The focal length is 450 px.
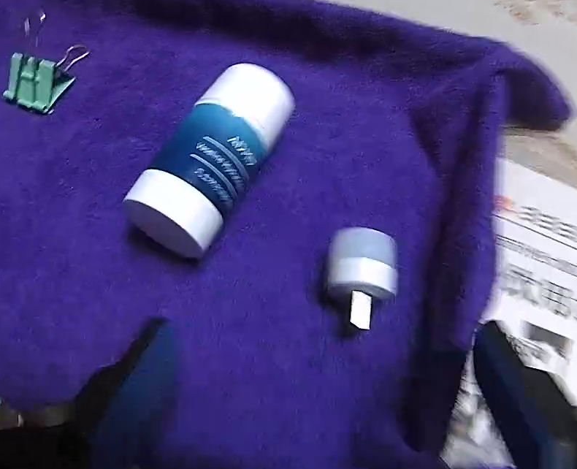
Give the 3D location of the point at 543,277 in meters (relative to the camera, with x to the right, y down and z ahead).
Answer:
(0.109, 0.020, 0.171)

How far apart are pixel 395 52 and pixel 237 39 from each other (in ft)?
0.281

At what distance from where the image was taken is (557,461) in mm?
62

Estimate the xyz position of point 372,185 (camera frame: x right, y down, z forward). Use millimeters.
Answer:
(36, -21, 189)

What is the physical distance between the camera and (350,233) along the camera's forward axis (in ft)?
0.510

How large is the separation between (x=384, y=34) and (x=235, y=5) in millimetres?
80

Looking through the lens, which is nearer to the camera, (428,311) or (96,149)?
(428,311)

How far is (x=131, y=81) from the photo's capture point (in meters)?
0.222

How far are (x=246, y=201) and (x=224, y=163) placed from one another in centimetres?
3.0

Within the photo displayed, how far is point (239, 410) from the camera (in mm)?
147

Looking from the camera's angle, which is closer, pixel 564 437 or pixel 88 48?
pixel 564 437

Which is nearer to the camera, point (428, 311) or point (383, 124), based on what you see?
point (428, 311)

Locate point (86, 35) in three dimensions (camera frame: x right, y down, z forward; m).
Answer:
(-0.129, -0.121, 0.242)

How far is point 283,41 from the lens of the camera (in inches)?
8.61

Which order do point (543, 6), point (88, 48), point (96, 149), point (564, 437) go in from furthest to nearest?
point (543, 6) > point (88, 48) > point (96, 149) > point (564, 437)

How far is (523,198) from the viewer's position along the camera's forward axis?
7.48 inches

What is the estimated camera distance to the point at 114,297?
6.59 inches

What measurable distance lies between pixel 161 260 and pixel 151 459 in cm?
7.7

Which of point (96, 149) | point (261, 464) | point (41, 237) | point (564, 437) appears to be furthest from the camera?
point (96, 149)

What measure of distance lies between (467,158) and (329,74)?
86 mm

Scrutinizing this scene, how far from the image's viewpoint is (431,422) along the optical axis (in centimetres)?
11.7

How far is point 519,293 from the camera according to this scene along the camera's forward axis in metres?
0.169

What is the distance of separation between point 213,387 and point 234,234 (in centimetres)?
6.1
